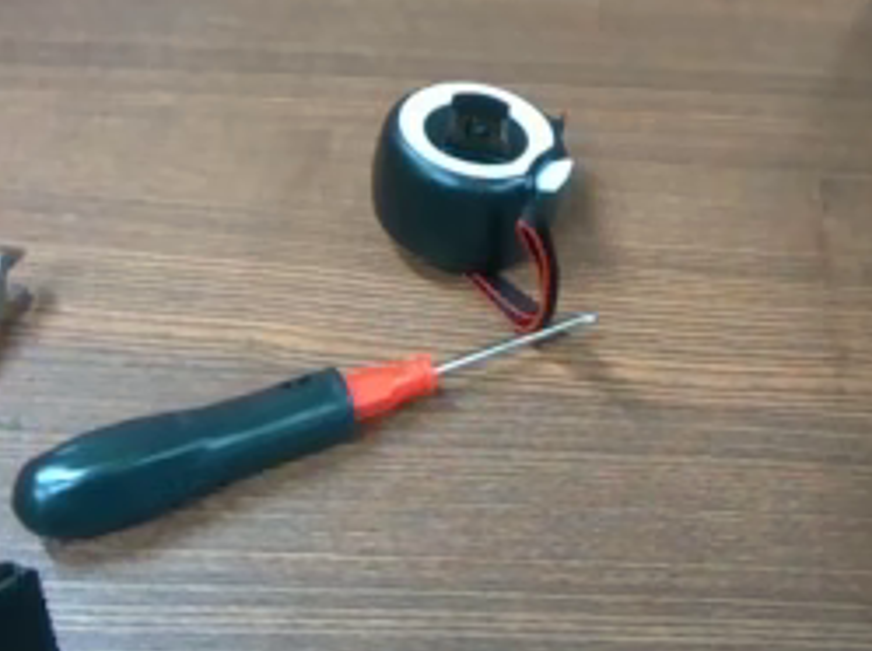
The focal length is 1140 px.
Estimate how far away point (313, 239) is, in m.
0.34
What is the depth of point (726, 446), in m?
0.29
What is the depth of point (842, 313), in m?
0.34
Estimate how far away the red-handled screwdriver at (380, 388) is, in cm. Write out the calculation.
Physical size ~ 15.0 cm
Endpoints: (15, 511), (593, 318)
Apparent size = sqrt((593 - 15)**2 + (511 - 318)**2) = 609 px
Distance = focal length * physical size / apparent size = 1140 * 15.0 / 609 = 28.1 cm
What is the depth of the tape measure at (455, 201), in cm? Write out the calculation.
Physical size ~ 5.2 cm
Endpoints: (373, 192), (554, 213)
Apparent size = sqrt((554 - 373)**2 + (213 - 192)**2) = 182 px
Distance = focal length * physical size / apparent size = 1140 * 5.2 / 182 = 32.6 cm
